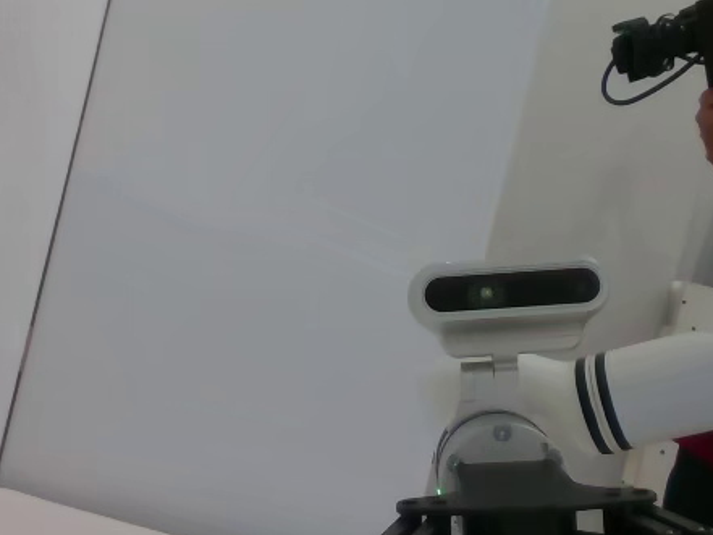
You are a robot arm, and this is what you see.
(1) Along the viewing direction, how far away is pixel (172, 155)?
[1] 0.943m
[2] 0.209m
[3] 0.444m
[4] 2.002m
Solution: [1]
(2) How far does the camera sit from pixel (560, 125)?
[1] 0.956m
[2] 2.045m
Solution: [2]
(3) Relative to the camera, is pixel (565, 390) farther off than pixel (123, 80)?
[1] No
[2] Yes
Solution: [1]
(4) What's the distance to pixel (167, 466) from the camera position?
[1] 0.941m
[2] 1.982m
Solution: [1]
(5) Estimate the camera's range to pixel (560, 101).
[1] 8.819m
[2] 4.246m
[3] 2.044m
[4] 0.984m
Solution: [3]
(6) What's the camera depth reading for pixel (623, 270)?
[1] 1.396m
[2] 0.966m
[3] 2.018m
[4] 2.917m
Solution: [3]
